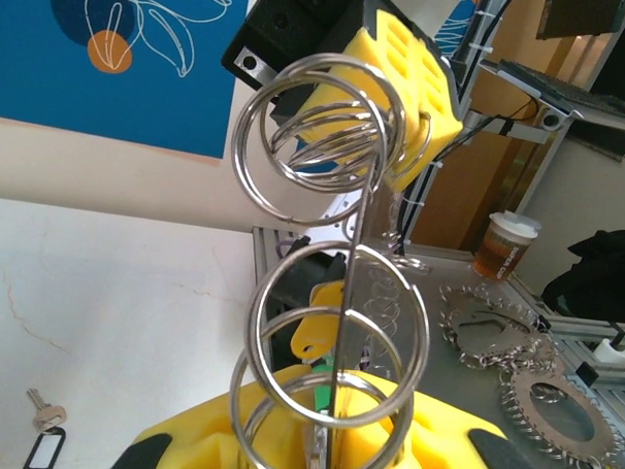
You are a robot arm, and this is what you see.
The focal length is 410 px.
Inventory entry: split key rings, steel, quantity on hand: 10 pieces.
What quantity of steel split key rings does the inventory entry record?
The inventory entry records 10 pieces.
How far into the scene is the keys near 41,436, counting from the camera?
357 mm
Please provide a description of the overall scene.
The view looks over yellow and black gripper parts holding several metal rings, with a yellow key among them. A white surface with a silver key and a dark-framed tag lies to the left, while a grey surface to the right holds toothed metal discs and a lidded cup. A blue picture with white line drawings hangs on the wall behind.
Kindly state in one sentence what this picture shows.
The picture shows metal rings in front of yellow and black robotic gripper parts, beside a white work surface and a grey surface holding metal discs and a cup.
how about the coffee cup near 505,243, is it farther than 300 mm from the camera
yes
which is nearer, point 210,136 or point 280,337
point 280,337
